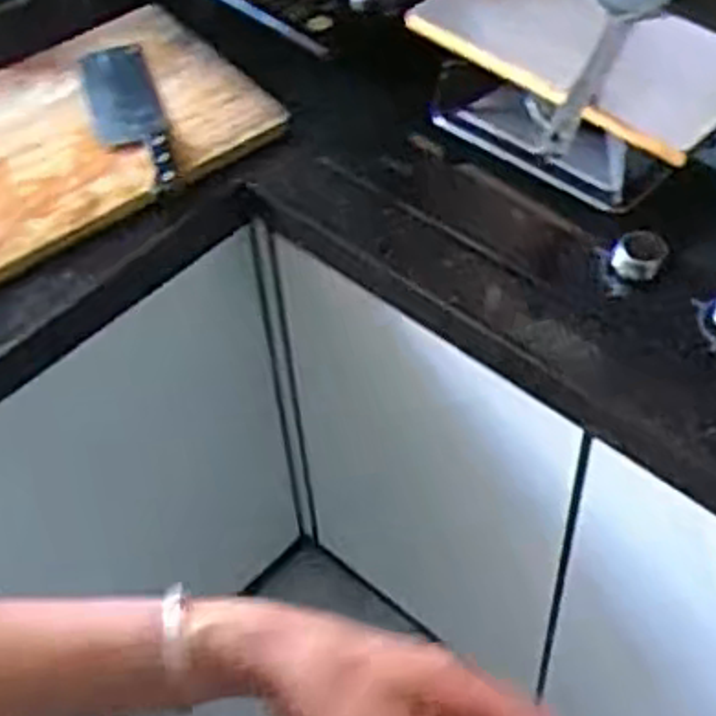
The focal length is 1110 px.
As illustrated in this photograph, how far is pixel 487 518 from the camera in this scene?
105.2 cm

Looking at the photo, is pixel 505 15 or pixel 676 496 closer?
pixel 676 496

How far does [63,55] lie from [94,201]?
0.217 m

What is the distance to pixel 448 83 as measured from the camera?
1127 mm

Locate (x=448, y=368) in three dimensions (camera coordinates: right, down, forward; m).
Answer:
(0.085, 0.009, 1.037)

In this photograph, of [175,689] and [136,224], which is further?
[136,224]

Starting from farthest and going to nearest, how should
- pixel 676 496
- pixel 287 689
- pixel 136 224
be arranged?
pixel 136 224, pixel 676 496, pixel 287 689

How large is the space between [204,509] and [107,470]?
9.9 cm

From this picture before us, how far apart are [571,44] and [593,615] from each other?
57.1 centimetres

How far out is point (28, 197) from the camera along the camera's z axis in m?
1.084

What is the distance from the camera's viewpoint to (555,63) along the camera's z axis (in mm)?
1099

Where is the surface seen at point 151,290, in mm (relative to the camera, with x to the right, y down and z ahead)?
(-201, -65, 1088)

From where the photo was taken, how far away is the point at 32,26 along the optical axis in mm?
1265

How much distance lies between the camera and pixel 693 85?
3.474 ft

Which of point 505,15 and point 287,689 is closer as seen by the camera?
point 287,689

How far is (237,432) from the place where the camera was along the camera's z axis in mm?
1072

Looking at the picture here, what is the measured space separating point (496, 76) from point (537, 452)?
0.374 m

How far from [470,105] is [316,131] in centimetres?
16.3

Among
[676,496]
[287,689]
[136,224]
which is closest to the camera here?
[287,689]

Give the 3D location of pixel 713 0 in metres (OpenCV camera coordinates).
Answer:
(0.405, -0.407, 1.261)

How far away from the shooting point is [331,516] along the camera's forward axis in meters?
1.070

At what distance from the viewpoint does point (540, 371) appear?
1.025m

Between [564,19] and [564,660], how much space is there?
2.163 feet
